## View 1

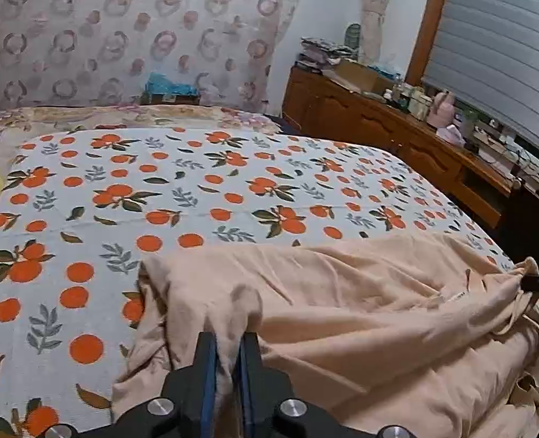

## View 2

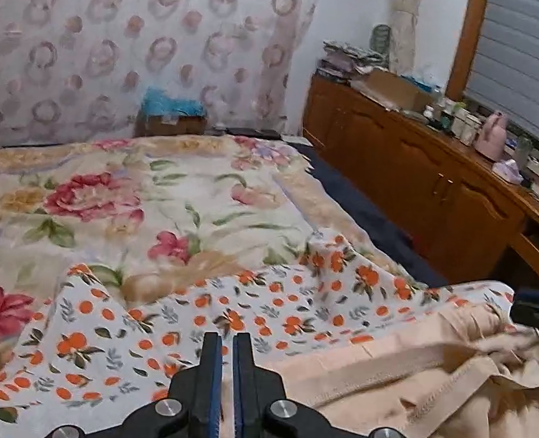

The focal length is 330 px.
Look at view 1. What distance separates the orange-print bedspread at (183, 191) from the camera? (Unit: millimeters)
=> The z-distance from the camera to the orange-print bedspread at (183, 191) is 334 millimetres.
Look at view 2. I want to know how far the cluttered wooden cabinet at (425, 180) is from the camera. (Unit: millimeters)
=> Measured from the camera, the cluttered wooden cabinet at (425, 180) is 1418 millimetres away.
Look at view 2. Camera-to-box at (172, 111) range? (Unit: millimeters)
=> The camera depth at the box at (172, 111) is 1632 millimetres.
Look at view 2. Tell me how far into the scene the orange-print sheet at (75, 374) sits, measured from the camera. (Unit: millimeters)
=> Along the camera's viewing axis, the orange-print sheet at (75, 374) is 325 millimetres out.
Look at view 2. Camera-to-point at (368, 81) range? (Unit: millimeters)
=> The point at (368, 81) appears at a camera distance of 1701 millimetres.
